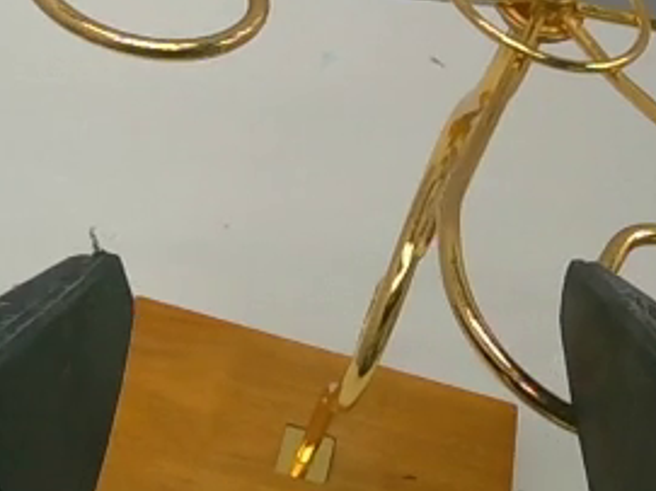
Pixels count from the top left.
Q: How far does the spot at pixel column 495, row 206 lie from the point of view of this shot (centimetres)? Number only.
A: 61.9
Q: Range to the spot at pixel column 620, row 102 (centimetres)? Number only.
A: 70.9
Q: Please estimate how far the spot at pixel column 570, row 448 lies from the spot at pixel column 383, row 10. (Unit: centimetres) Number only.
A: 35.8
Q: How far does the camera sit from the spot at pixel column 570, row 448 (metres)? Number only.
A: 0.528
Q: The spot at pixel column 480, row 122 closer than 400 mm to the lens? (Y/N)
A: Y
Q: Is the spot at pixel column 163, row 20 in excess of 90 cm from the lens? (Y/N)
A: N
